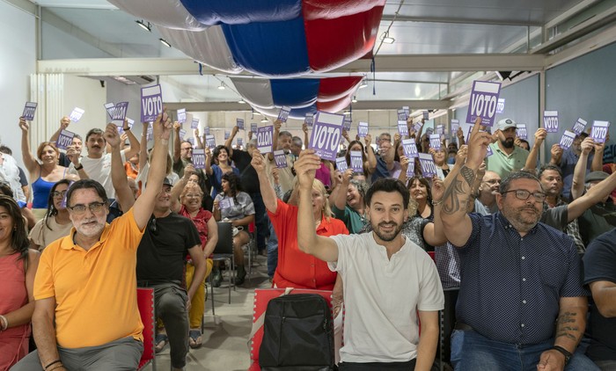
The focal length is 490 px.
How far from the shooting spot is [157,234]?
324 centimetres

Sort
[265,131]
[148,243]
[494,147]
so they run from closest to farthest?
[148,243] → [265,131] → [494,147]

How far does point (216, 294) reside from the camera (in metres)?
5.40

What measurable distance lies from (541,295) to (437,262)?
748 mm

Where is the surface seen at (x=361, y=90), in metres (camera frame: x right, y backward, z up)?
(1.75, -15.96, 3.14)

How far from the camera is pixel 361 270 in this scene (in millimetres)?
2193

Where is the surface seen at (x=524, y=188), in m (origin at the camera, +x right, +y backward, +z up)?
(1.02, -2.29, -0.01)

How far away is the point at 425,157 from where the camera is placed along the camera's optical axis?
359 centimetres

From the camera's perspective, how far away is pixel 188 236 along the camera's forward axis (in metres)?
3.33

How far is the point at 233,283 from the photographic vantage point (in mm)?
5676

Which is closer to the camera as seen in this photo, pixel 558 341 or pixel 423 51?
pixel 558 341

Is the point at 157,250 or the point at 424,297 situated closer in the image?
the point at 424,297

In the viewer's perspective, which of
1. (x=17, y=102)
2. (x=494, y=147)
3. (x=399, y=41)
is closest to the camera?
(x=494, y=147)

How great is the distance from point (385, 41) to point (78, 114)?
5785mm

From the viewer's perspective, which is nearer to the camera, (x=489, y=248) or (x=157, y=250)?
(x=489, y=248)

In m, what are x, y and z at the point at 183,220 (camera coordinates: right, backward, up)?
(-0.86, -3.34, -0.24)

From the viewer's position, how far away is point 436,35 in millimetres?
9578

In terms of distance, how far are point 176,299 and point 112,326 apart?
0.84 m

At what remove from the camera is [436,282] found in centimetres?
217

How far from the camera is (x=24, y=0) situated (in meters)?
8.20

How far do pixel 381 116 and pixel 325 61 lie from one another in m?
17.0

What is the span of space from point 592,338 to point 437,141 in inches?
120

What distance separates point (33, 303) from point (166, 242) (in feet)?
3.36
